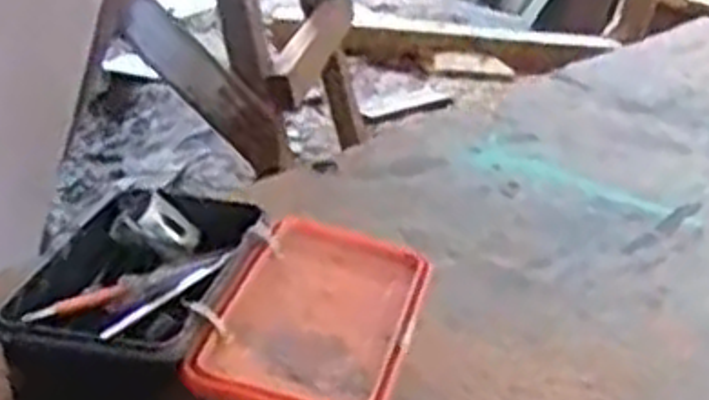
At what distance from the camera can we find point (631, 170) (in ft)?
2.72

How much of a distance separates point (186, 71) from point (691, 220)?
1.32 metres

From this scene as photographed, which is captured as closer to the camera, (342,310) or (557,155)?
(342,310)

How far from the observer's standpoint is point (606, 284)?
2.157 ft

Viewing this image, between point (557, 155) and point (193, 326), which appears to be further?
point (557, 155)

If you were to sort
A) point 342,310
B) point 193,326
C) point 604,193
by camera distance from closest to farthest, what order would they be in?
point 193,326 < point 342,310 < point 604,193

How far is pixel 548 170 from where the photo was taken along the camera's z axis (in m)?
0.82

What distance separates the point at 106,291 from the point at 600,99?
22.12 inches

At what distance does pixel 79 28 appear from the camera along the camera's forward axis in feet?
6.05

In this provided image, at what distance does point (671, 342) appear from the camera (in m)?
0.60

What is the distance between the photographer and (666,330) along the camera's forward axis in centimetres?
61.1

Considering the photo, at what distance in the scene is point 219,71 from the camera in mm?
2017

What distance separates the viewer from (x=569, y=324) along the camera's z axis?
0.61 meters

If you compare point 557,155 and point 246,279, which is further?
point 557,155

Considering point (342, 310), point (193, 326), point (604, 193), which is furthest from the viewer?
point (604, 193)

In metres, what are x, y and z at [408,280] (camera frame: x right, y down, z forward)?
(0.024, 0.037, 0.533)

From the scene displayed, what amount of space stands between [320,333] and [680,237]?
1.046 feet

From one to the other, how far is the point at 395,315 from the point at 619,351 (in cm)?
14.3

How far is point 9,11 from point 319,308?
1.41 meters

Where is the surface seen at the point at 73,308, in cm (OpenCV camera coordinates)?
(-11.6, 4.5, 48.7)

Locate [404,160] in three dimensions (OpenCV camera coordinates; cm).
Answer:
(3.4, -2.6, 79.8)

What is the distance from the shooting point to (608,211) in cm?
76.2

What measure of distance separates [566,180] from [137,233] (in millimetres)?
357
